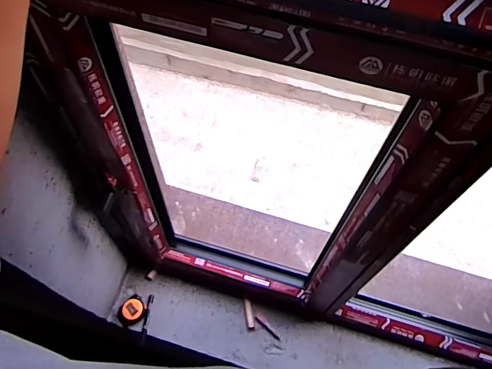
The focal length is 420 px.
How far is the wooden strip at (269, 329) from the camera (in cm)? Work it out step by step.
Edges: (255, 315), (280, 339)
Real size: about 10.0 cm
Size in pixels = sqrt((280 - 255)^2 + (339 - 315)^2) = 35 px
Depth = focal length * real size / size in pixels = 420 * 10.0 / 35 = 120.0 cm
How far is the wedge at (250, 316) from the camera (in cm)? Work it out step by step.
Edges: (245, 298), (252, 330)
Real size: about 9.5 cm
Size in pixels = sqrt((252 - 245)^2 + (330 - 298)^2) = 33 px
Depth = focal length * real size / size in pixels = 420 * 9.5 / 33 = 120.9 cm
